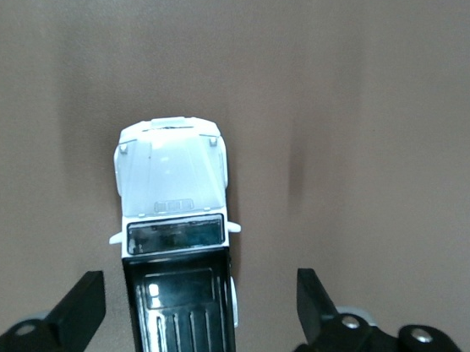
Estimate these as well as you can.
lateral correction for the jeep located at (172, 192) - 0.012 m left.
